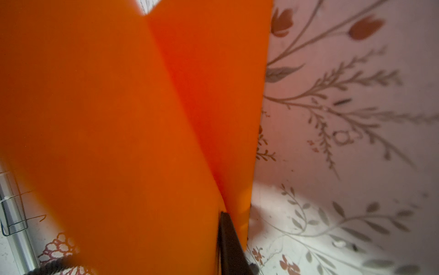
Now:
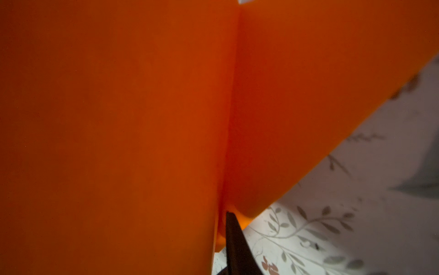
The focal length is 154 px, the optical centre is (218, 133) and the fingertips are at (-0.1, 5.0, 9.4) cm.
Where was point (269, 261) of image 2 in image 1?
[289, 261]
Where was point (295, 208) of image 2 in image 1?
[329, 204]
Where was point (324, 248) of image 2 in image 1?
[365, 250]
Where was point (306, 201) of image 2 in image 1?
[345, 196]
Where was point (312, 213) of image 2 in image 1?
[352, 210]
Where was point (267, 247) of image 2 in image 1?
[289, 245]
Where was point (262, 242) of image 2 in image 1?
[283, 240]
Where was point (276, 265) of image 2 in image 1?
[298, 265]
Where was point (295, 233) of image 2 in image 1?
[326, 231]
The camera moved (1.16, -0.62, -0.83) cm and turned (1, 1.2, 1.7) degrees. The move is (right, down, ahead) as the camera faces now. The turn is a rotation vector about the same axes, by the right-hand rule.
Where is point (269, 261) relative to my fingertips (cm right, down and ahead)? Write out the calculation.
Match in image 1: (289, 261)
Lens distortion: small
Without the rotation = (289, 261) rotated by (-1, -1.2, -1.7) degrees = (290, 262)
Shift in x = 290 − 269 = 21 px
Pixels from centre = 290 − 218 = 72 px
Depth = (focal length × move right − pixels from centre × move ahead) / shift = (154 × 1.16 − 72 × (-0.83)) / 21 = (178.64 − (-59.76)) / 21 = 238.4 / 21 = 11.4 cm
Right of the camera ≈ 3.8 cm
Down from the camera ≈ 8.9 cm
Offset = (right, down, depth) − fingertips = (3.8, 8.9, 11.4) − (-0.1, 5.0, 9.4) = (3.9, 3.9, 2.0) cm
Between the fingers? no
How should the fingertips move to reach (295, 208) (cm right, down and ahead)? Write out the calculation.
Match in image 1: (329, 204)
Lens distortion: small
Without the rotation = (329, 204) rotated by (-1, -1.2, -1.7) degrees = (327, 203)
Shift in x = 327 − 295 = 32 px
Pixels from centre = 327 − 218 = 109 px
Depth = (focal length × move right − pixels from centre × move ahead) / shift = (154 × 1.16 − 109 × (-0.83)) / 32 = (178.64 − (-90.47)) / 32 = 269.11 / 32 = 8.4 cm
Right of the camera ≈ 4.2 cm
Down from the camera ≈ 3.9 cm
Offset = (right, down, depth) − fingertips = (4.2, 3.9, 8.4) − (-0.1, 5.0, 9.4) = (4.3, -1.1, -1.0) cm
Between the fingers? maybe
